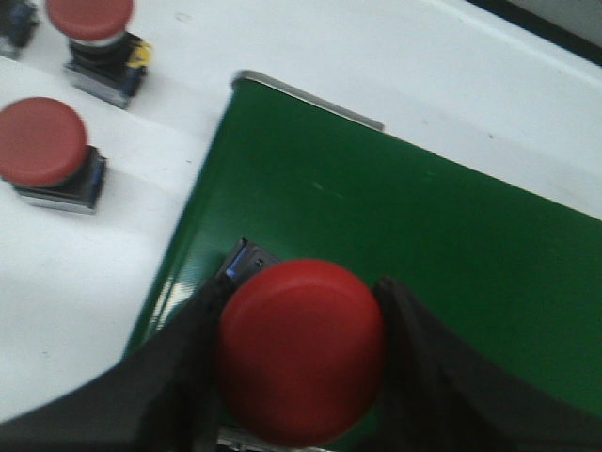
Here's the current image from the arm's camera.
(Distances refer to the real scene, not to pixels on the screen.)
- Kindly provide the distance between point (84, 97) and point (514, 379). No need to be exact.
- About 27 cm apart.
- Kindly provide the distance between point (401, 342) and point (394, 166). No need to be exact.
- About 15 cm apart.
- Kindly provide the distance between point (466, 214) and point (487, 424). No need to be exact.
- About 19 cm apart.
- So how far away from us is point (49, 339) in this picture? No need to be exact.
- Somewhere near 24 cm.
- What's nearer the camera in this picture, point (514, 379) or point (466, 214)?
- Point (514, 379) is the nearer one.
